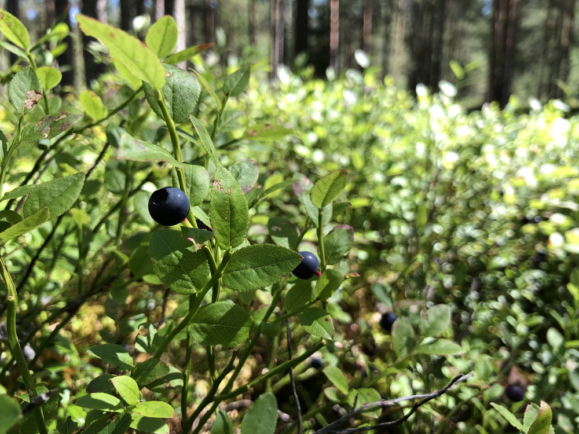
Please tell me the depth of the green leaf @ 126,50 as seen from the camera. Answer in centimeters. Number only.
8.0

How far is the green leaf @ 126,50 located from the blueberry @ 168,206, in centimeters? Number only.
3.0

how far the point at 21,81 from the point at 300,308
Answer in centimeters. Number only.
8.6

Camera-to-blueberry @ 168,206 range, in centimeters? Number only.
9.2

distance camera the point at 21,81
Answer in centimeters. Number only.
10.8

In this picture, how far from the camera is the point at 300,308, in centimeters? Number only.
11.4

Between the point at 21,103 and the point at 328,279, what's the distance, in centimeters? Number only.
8.2

